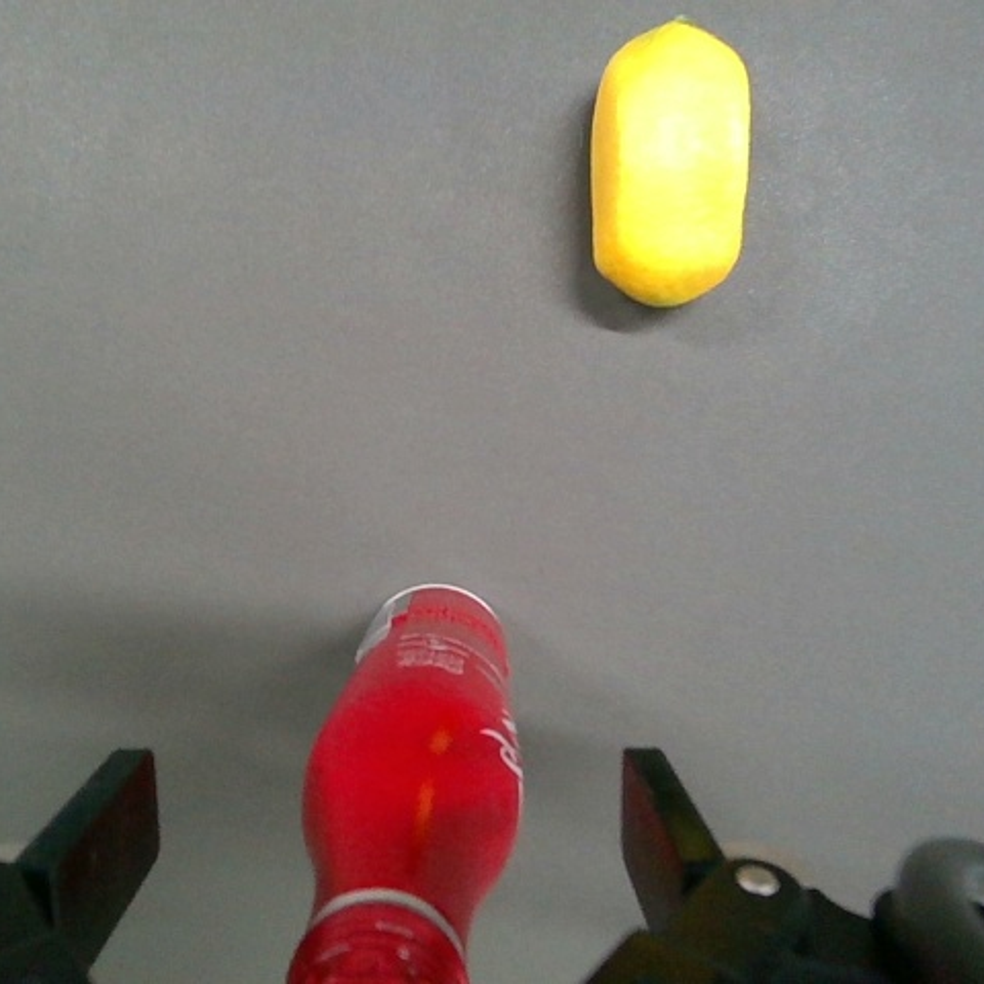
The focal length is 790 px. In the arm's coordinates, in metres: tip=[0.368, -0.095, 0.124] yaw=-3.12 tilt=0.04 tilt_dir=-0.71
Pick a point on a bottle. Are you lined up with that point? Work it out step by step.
Bottle: at (413, 794)
Spot straight below the gripper: (385, 745)
Offset right in the picture ≈ 0.006 m
Offset up in the picture ≈ -0.005 m
Picture right, in the arm's axes = (cos(yaw), sin(yaw)) = (cos(-3.12), sin(-3.12)) = (-1.000, -0.022)
Picture up, in the arm's axes = (-sin(yaw), cos(yaw)) = (0.022, -1.000)
Move = offset right × picture right + offset up × picture up = 0.006 × (-1.000, -0.022) + (-0.005) × (0.022, -1.000) = (-0.006, 0.005) m
Goal = tip + move = (0.368, -0.095) + (-0.006, 0.005) = (0.362, -0.090) m
Length of the move = √((-0.006)² + 0.005²) = 0.008 m
Lined up (within 0.02 m)? 0.008 < 0.02, so yes
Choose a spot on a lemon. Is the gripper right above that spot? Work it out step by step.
Lemon: at (669, 154)
Spot straight below the gripper: (385, 745)
Offset right in the picture ≈ 0.079 m
Offset up in the picture ≈ 0.142 m
Picture right, in the arm's axes = (cos(yaw), sin(yaw)) = (cos(-3.12), sin(-3.12)) = (-1.000, -0.022)
Picture up, in the arm's axes = (-sin(yaw), cos(yaw)) = (0.022, -1.000)
Move = offset right × picture right + offset up × picture up = 0.079 × (-1.000, -0.022) + 0.142 × (0.022, -1.000) = (-0.076, -0.144) m
Goal = tip + move = (0.368, -0.095) + (-0.076, -0.144) = (0.292, -0.239) m
Length of the move = √((-0.076)² + (-0.144)²) = 0.163 m
Lined up (within 0.02 m)? 0.163 ≥ 0.02, so no
